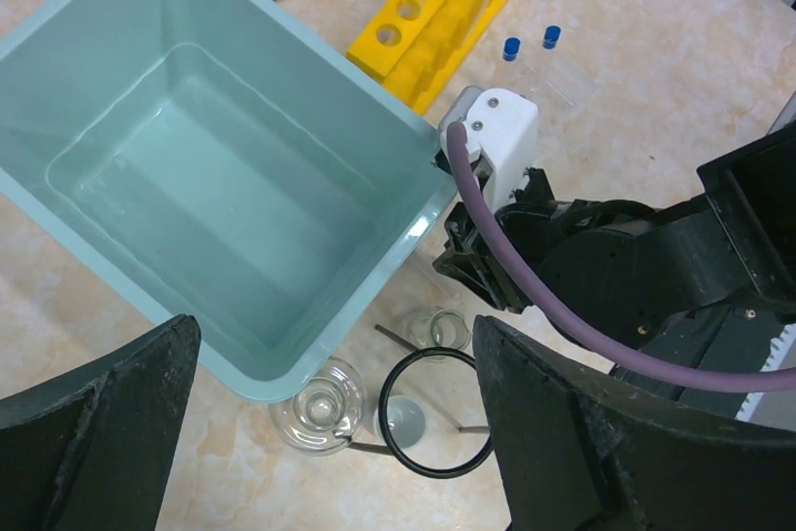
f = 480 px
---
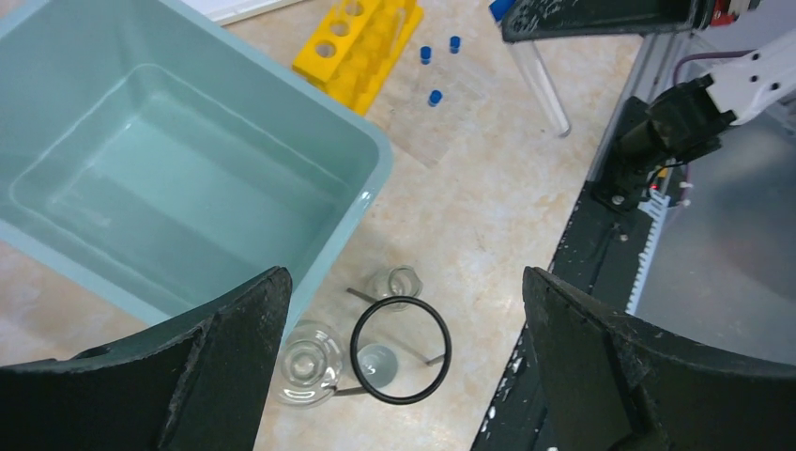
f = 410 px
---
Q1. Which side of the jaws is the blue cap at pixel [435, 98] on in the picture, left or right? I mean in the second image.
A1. right

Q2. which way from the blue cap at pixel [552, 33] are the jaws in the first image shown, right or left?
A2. left

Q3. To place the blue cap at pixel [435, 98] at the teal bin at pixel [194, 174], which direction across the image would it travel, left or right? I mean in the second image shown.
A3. left

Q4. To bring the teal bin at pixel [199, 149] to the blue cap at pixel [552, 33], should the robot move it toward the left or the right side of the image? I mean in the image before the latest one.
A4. right

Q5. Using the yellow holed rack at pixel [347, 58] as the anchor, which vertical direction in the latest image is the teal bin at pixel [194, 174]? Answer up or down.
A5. down

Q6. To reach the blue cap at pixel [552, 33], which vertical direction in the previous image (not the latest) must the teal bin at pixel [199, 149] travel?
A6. up

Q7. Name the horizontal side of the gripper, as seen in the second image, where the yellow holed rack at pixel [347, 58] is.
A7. left

